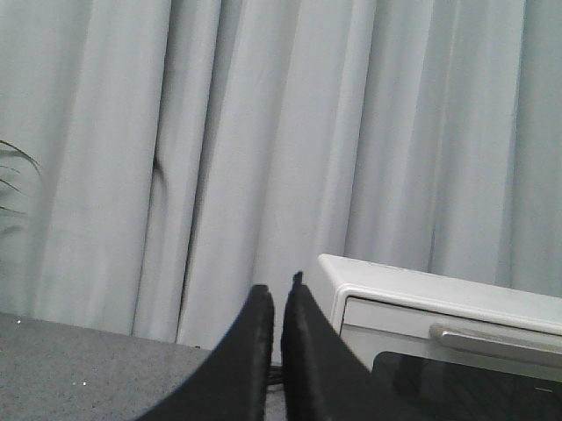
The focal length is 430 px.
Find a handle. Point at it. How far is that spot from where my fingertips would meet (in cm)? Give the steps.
Where the fingertips would meet: pixel (280, 315), depth ≈ 11.6 cm
Handle: pixel (463, 339), depth ≈ 35.3 cm
Forward = object depth - fingertip depth = 35.3 - 11.6 = 23.7 cm
Right of the fingertips ≈ 14.7 cm
Down from the fingertips ≈ 8.6 cm
Total distance = √(forward² + right² + down²) = √(23.7² + 14.7² + 8.6²) = 29.2 cm
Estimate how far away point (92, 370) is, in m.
0.568
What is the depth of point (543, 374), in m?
0.368
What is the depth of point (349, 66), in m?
0.705
